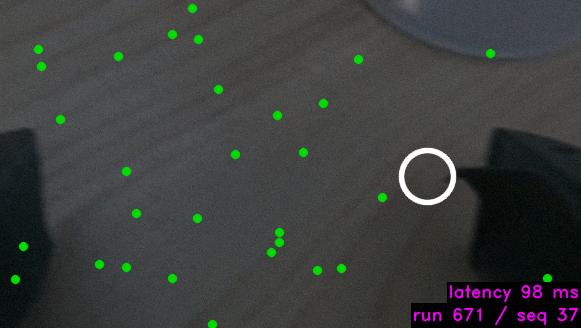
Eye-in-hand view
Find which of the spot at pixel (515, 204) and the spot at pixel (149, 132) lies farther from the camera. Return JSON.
{"estimate": "spot at pixel (149, 132)"}
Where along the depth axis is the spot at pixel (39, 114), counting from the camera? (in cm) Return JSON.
{"estimate_cm": 11.5}
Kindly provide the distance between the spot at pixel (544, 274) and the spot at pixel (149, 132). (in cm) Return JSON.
{"estimate_cm": 7.0}
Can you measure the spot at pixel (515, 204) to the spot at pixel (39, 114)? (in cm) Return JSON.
{"estimate_cm": 8.3}
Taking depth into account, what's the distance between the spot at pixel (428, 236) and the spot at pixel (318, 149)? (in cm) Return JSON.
{"estimate_cm": 2.5}
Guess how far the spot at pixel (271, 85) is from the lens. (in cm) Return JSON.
{"estimate_cm": 12.4}
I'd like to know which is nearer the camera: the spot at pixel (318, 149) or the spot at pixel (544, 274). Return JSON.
{"estimate": "spot at pixel (544, 274)"}
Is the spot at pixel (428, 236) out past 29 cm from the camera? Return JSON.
{"estimate": false}
